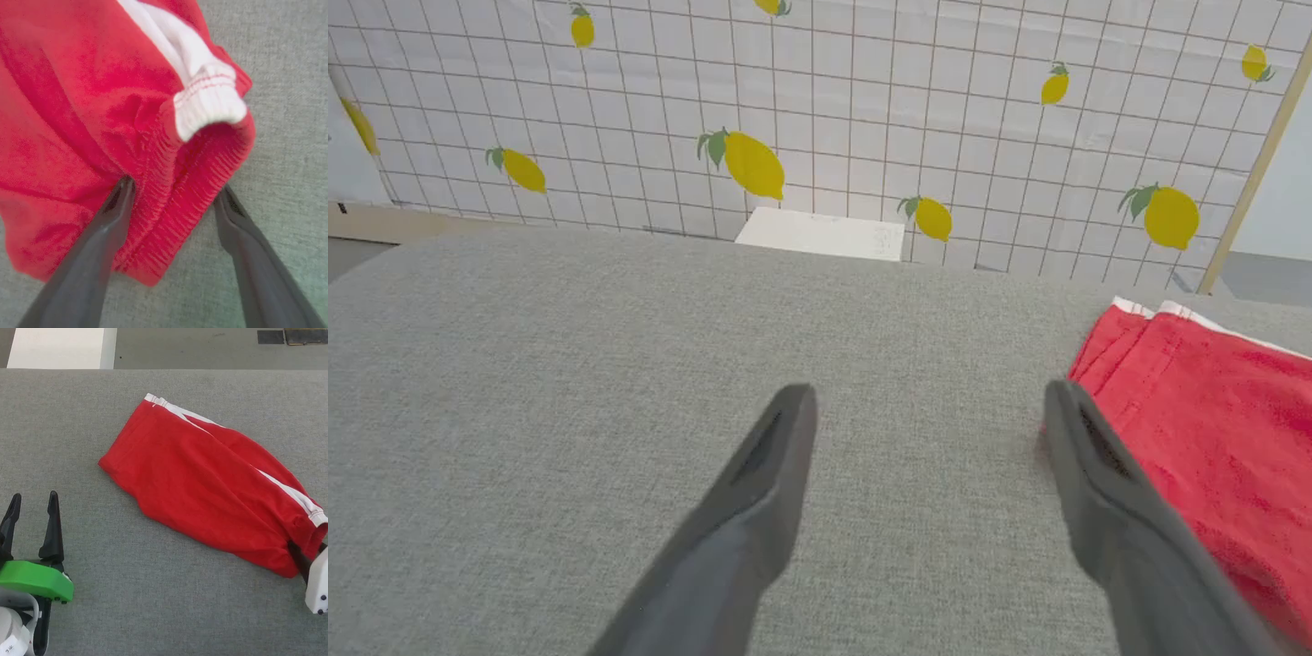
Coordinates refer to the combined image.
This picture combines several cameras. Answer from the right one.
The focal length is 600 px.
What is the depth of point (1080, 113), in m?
0.76
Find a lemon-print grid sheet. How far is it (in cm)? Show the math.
Location: (812, 74)
Endpoints: (365, 115), (1288, 115)
Apparent size = 1288 - 365 = 923 px
Actual size ≈ 124.7 cm
Depth = focal length × actual size / apparent size = 600 × 124.7 / 923 = 81.1 cm
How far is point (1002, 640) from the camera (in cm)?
17.9
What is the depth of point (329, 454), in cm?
21.9
